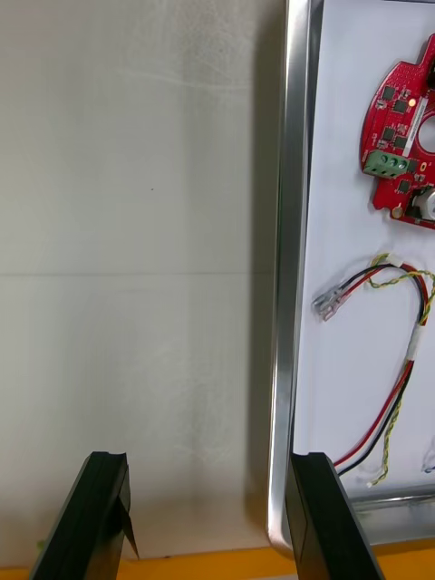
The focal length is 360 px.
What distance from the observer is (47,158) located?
168 millimetres

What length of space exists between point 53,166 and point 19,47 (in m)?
0.05

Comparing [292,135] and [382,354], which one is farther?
[382,354]

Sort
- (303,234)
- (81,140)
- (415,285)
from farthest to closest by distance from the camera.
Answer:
(415,285) > (303,234) > (81,140)

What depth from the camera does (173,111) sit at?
0.17 metres

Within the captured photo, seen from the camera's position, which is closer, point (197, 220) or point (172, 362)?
point (197, 220)

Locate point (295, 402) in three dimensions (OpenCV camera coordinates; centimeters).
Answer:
(5.5, 7.2, 22.8)

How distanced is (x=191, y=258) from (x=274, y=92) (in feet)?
0.30

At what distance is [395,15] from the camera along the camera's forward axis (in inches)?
6.81

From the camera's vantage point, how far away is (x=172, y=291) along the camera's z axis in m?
0.20

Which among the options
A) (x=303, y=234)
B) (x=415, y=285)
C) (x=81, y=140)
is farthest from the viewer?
(x=415, y=285)

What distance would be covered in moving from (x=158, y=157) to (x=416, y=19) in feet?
0.47

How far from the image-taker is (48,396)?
0.20 m

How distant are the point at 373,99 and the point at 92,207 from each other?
15.3cm

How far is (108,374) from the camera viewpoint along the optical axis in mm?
204

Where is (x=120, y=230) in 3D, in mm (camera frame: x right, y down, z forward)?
(-46, -30, 182)

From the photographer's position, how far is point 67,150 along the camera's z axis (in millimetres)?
168

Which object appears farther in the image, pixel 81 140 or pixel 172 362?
pixel 172 362

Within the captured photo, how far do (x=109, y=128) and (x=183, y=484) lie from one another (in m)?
0.22

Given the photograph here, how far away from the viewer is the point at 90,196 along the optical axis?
0.576 ft

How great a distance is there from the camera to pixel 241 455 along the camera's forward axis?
23.7 cm

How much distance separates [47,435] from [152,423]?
2.45 inches

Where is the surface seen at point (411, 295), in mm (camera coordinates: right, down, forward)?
(124, 4, 219)
